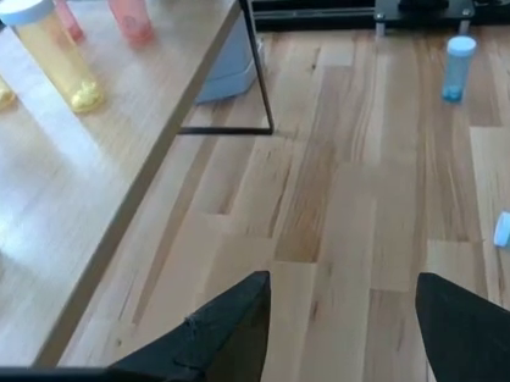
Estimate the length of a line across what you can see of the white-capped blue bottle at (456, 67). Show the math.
Actual size: about 6.4 cm
Opposite edges: (448, 100), (464, 36)
Apparent size = sqrt((464 - 448)^2 + (100 - 36)^2) = 66 px
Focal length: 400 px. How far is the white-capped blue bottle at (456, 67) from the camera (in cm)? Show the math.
Depth = focal length * actual size / apparent size = 400 * 6.4 / 66 = 38.8 cm
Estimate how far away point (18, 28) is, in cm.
20.2
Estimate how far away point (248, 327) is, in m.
0.077
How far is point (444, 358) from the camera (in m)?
0.089
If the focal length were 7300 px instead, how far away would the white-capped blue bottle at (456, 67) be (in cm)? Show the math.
Depth = focal length * actual size / apparent size = 7300 * 6.4 / 66 = 707.9 cm
